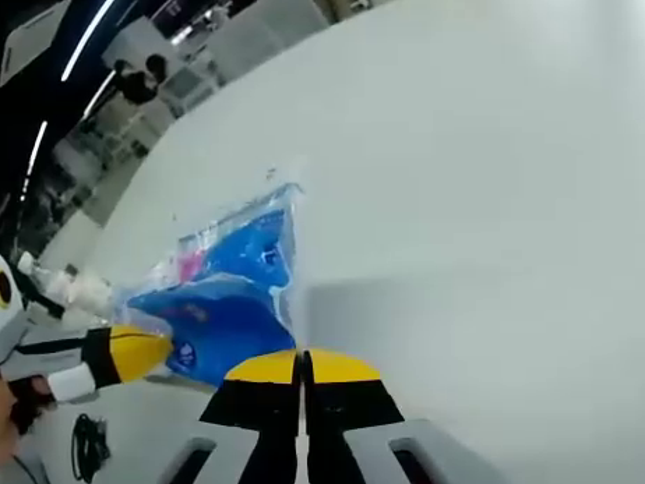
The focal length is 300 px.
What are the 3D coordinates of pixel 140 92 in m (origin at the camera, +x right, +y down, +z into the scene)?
(-2.226, -1.820, 2.778)

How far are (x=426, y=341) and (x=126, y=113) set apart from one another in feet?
17.277

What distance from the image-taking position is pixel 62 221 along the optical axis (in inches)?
140.09

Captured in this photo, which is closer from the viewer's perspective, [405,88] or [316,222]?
[316,222]

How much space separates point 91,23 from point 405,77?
195.44 inches

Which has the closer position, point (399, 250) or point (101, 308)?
point (399, 250)

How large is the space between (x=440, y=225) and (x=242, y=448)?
179mm

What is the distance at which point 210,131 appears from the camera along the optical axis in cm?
59.7

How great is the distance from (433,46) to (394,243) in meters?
0.309

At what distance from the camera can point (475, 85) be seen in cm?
24.1

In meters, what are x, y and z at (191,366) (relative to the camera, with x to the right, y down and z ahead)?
(-0.084, 0.084, 0.169)

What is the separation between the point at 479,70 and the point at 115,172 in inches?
215.01

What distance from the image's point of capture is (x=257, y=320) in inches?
5.37

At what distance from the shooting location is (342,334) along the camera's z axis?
0.609 ft

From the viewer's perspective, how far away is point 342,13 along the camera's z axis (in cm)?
198.9

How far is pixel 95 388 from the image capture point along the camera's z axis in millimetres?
127

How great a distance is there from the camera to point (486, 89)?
23.0 centimetres

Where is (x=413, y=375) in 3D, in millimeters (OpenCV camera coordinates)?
(52, 75, 148)

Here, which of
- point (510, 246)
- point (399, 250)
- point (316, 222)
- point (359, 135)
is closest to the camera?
point (510, 246)

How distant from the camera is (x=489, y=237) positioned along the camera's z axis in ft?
0.545

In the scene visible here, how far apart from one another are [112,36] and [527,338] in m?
5.446

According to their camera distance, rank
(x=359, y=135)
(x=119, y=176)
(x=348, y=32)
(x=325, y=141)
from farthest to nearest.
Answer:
(x=119, y=176)
(x=348, y=32)
(x=325, y=141)
(x=359, y=135)
